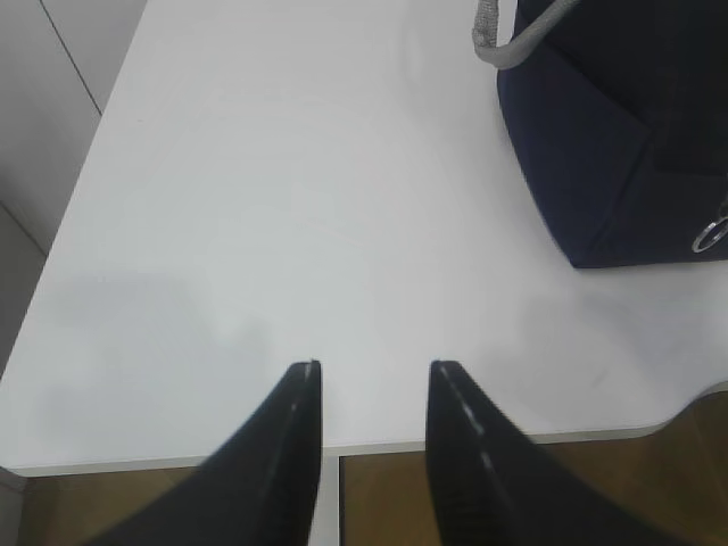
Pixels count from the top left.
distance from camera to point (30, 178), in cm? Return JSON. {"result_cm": 83.4}
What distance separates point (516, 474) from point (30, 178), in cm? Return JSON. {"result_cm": 92.6}
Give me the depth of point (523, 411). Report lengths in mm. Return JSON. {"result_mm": 339}
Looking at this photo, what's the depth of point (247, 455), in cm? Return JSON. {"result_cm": 8.1}
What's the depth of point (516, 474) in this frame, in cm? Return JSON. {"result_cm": 7.6}
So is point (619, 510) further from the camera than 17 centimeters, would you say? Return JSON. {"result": false}
